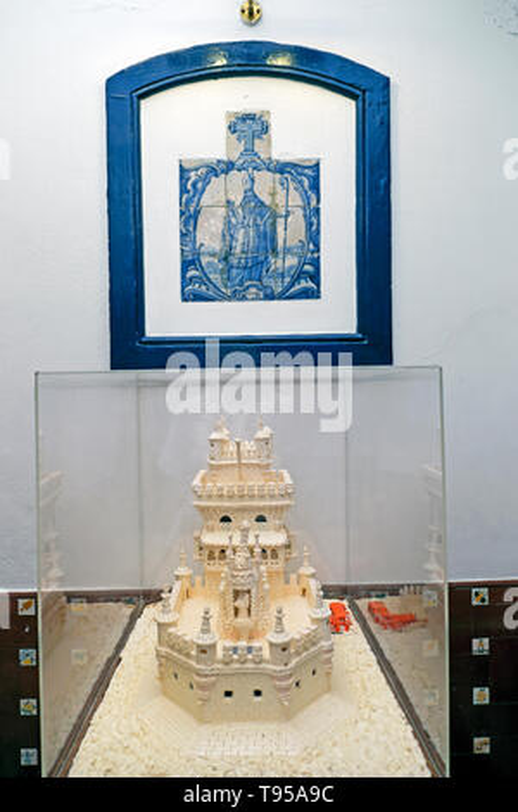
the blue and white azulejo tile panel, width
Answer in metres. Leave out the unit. 0.36
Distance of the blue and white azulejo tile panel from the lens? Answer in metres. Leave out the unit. 1.99
